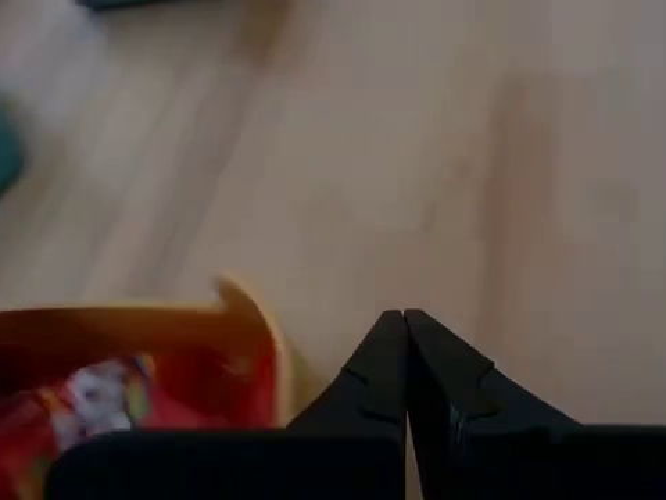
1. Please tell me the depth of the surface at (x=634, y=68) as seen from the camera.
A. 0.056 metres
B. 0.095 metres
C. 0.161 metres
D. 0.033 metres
C
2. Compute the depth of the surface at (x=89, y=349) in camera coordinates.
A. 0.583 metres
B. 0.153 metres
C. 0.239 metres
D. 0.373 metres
B
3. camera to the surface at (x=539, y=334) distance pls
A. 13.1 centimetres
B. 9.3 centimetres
A
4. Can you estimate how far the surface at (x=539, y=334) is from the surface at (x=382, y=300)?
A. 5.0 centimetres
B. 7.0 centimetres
A
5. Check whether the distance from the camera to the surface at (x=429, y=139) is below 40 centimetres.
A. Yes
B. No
A
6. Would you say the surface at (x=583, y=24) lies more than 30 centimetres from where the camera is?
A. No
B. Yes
A
